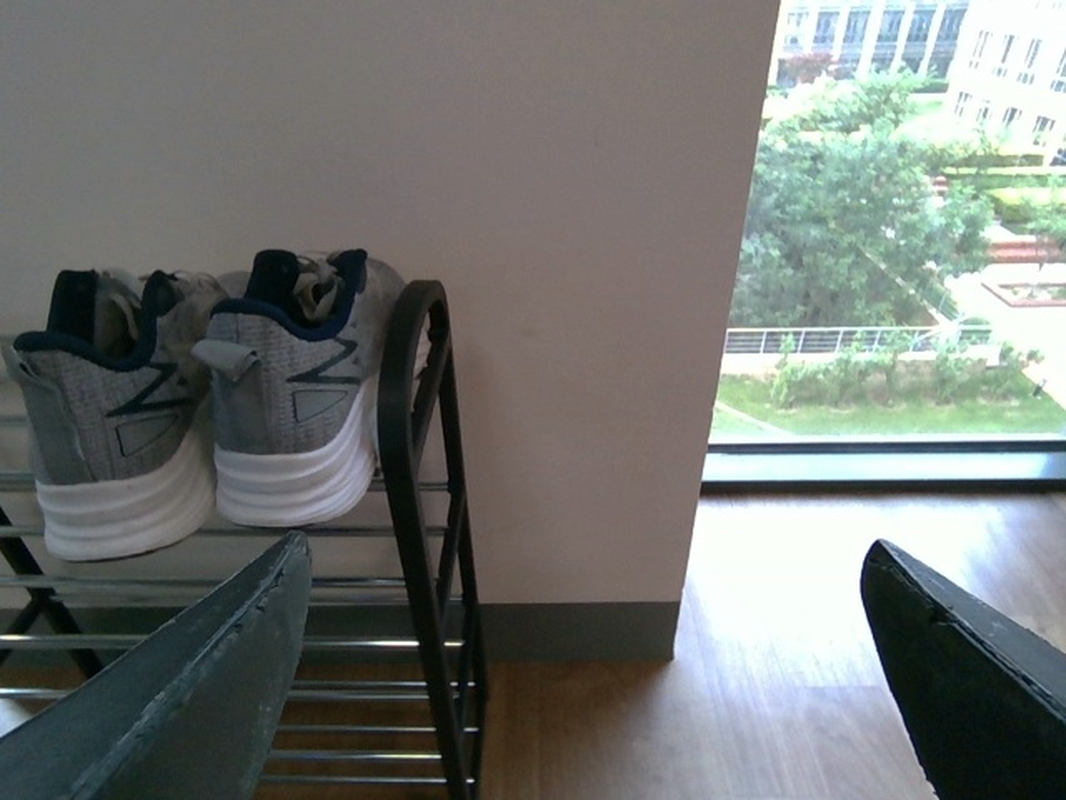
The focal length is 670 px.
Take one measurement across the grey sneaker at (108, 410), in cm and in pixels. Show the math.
Physical size ≈ 15.1 cm
Endpoints: (101, 558), (116, 274)
Size in the image = sqrt((116 - 101)^2 + (558 - 274)^2) = 284 px
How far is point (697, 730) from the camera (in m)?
0.77
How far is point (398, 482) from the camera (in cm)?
31.6
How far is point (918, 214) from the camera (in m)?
0.89
